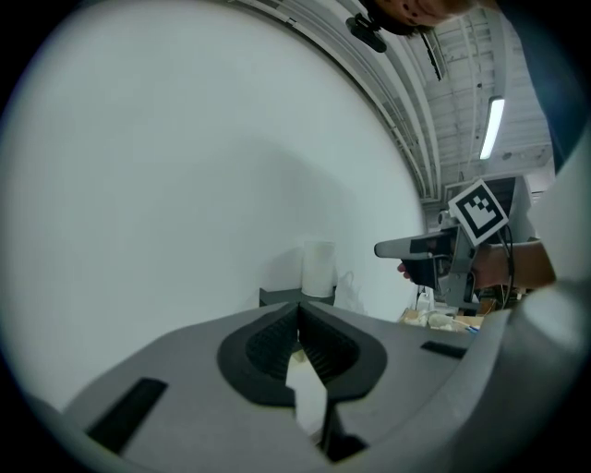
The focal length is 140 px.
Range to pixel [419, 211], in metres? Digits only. 1.898
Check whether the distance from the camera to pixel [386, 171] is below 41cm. no
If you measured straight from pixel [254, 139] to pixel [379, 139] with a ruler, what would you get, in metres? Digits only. 1.006
